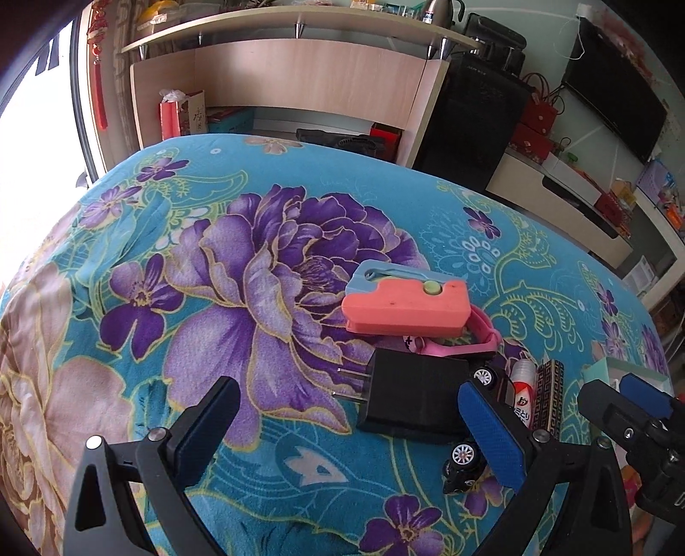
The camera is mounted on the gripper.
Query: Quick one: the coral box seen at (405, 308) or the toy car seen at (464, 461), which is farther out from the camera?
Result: The coral box
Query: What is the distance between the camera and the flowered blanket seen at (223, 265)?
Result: 159mm
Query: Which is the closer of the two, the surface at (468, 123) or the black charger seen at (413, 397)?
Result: The black charger seen at (413, 397)
